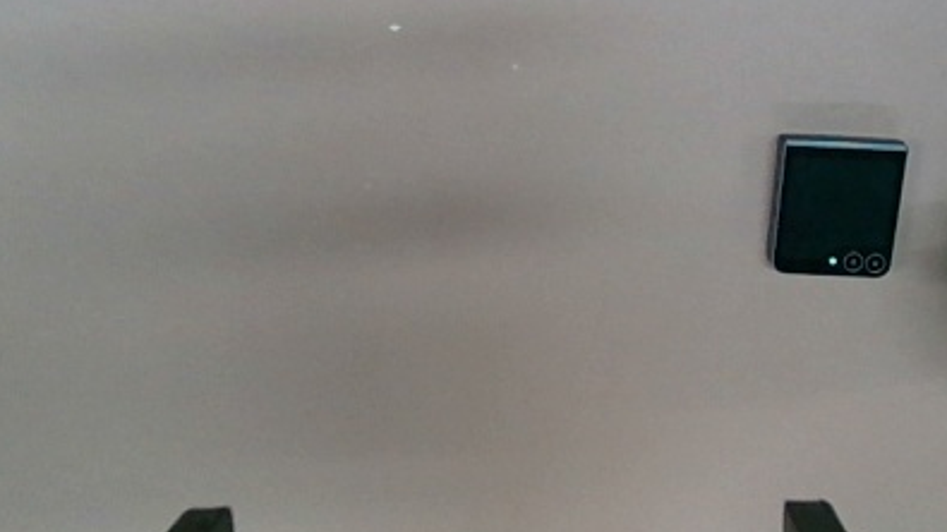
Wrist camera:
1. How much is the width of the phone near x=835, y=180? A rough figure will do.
Around 7 centimetres.
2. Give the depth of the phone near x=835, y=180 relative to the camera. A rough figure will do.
Around 55 centimetres.
